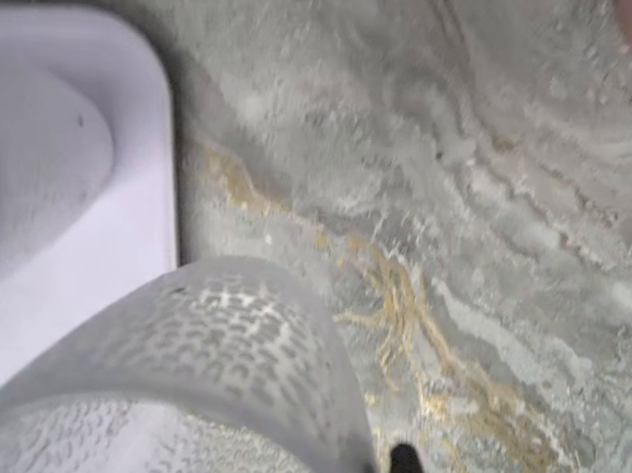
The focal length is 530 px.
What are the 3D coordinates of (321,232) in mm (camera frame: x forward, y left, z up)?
(235, -3, 3)

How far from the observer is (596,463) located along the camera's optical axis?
25.2cm

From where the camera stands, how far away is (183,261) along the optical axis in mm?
239

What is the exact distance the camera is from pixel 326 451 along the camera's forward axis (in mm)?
86

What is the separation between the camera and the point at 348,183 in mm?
231

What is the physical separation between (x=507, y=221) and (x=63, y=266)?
19.3 centimetres

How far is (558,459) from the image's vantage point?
0.828 ft

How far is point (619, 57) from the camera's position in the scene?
21.8 centimetres

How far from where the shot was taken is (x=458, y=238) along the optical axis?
0.768 feet

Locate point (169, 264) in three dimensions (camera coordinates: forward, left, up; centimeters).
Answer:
(23.6, 6.1, -1.0)

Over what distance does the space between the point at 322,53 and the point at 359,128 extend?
0.034m

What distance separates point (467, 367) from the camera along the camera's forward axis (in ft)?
0.805

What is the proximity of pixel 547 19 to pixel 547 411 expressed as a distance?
170mm

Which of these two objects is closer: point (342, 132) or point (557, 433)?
point (342, 132)

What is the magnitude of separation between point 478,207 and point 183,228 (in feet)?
0.426

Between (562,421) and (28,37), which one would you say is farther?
(562,421)

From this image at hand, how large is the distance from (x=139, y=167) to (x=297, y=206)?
6.7cm

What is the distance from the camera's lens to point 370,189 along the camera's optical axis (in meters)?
0.231

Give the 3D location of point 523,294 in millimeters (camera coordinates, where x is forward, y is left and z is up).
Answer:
(238, -97, -24)
